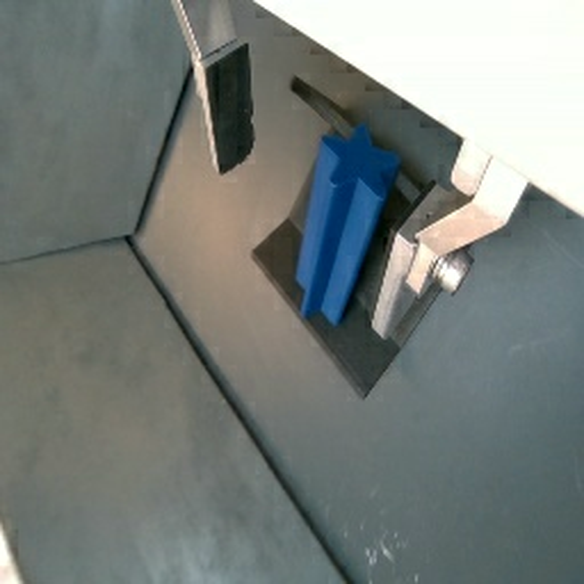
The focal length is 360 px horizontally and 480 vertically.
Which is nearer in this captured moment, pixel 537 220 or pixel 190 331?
pixel 537 220

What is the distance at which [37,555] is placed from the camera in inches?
12.09

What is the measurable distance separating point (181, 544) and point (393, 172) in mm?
285

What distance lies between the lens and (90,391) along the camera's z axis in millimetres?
354

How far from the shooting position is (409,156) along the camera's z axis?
0.25 metres

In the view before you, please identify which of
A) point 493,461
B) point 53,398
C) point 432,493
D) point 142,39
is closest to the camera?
point 493,461

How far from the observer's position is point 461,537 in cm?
25.4

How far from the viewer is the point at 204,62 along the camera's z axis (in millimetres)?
131

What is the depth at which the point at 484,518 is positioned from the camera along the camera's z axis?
0.24 meters

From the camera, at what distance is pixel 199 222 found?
35.8cm

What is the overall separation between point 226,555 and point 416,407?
18.6 centimetres

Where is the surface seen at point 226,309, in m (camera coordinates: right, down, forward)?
(-0.057, 0.013, 0.350)

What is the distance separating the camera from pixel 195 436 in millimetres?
339

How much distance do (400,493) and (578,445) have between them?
0.385 ft

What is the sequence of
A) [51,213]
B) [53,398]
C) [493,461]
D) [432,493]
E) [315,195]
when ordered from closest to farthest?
[315,195]
[493,461]
[432,493]
[53,398]
[51,213]

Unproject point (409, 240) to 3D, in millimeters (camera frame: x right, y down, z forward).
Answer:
(37, -11, 105)

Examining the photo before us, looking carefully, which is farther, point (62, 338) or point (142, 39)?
point (62, 338)

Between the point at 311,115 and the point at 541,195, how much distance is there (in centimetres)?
16.4

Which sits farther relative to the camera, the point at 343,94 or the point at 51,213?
the point at 51,213

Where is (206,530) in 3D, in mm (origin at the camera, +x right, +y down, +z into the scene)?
(-69, 157, 311)

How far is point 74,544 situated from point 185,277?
0.21 meters

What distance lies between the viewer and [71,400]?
0.35 metres

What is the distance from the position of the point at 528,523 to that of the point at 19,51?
495 millimetres
